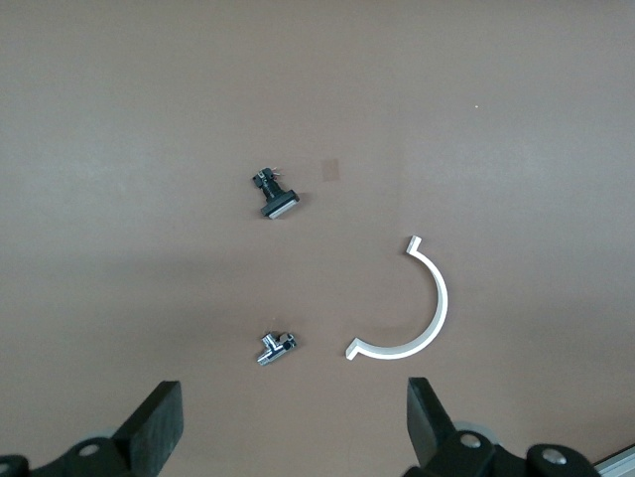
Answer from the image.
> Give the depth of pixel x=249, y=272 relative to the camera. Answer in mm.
Maybe 548 millimeters.
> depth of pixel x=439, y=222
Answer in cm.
Pixel x=439, y=222 sits about 53.4 centimeters away.
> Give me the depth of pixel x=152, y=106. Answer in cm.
53.1 centimeters.
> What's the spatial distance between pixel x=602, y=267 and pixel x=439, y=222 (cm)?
They're about 23.8 centimeters apart.
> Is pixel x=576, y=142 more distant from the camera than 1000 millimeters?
No
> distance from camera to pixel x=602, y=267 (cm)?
53.2 centimeters, roughly.
